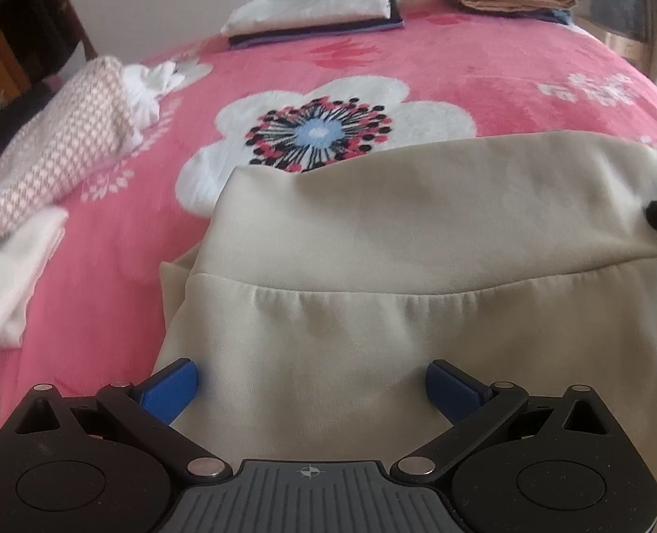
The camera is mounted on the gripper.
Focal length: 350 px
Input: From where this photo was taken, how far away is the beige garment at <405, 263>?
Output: 16.0 cm from the camera.
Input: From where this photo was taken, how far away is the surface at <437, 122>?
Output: 26.0 cm from the camera.
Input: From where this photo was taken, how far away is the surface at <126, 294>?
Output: 20.8 cm from the camera.
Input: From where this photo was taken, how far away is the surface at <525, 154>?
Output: 16.4 cm from the camera.
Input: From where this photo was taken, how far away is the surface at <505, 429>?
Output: 7.5 cm from the camera.
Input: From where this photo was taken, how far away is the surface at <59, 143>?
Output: 26.4 cm from the camera.
